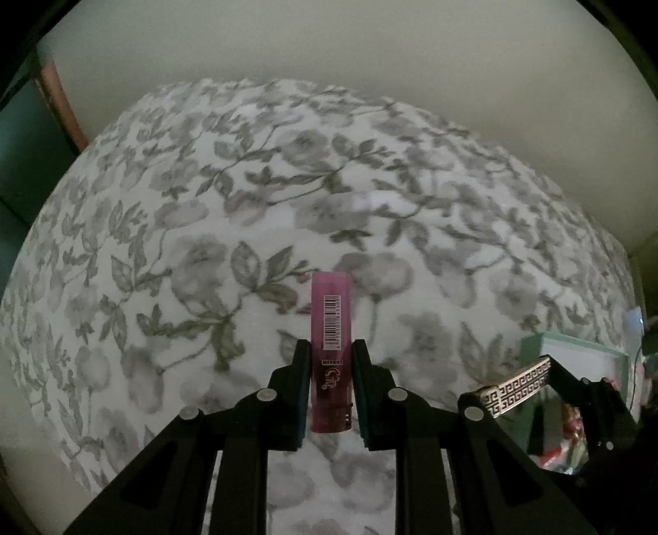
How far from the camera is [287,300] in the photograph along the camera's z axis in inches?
7.96

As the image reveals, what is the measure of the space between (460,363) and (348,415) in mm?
130

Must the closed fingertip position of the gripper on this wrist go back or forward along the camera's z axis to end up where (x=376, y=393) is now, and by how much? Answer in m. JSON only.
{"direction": "back", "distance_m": 0.050}

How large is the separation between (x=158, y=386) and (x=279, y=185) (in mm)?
225

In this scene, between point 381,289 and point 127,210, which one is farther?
point 127,210

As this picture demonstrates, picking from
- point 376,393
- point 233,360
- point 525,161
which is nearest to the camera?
point 376,393

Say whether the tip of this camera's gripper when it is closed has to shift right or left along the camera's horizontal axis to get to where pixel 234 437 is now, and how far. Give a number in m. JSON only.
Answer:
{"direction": "left", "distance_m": 0.025}

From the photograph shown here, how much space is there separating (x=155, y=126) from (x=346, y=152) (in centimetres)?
34.2

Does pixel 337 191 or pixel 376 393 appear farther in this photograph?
pixel 337 191

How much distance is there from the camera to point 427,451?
0.051 m

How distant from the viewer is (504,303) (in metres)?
0.211

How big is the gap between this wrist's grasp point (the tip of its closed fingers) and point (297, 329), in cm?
6.8

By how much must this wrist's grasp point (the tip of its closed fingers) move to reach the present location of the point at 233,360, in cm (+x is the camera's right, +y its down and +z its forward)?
(-7.3, 2.6, 5.1)

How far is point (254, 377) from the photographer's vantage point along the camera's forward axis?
17.8cm

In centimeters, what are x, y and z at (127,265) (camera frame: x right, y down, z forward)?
(-21.0, -1.8, 20.3)

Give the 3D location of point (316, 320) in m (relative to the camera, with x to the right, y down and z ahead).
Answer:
(-0.006, 0.018, 0.119)

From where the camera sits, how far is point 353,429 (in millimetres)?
167

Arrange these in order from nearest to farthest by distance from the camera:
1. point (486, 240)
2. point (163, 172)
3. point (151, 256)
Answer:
point (151, 256) < point (486, 240) < point (163, 172)

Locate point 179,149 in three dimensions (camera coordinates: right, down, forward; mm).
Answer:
(-205, -184, 271)

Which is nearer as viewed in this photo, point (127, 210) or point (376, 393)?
point (376, 393)

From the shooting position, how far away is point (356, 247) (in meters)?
0.223

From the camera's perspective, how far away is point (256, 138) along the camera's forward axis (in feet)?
0.911

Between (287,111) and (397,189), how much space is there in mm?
206

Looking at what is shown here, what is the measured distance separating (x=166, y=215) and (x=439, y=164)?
331 millimetres

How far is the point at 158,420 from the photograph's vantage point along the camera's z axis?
6.09 inches

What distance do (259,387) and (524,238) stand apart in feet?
1.085

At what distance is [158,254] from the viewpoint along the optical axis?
208mm
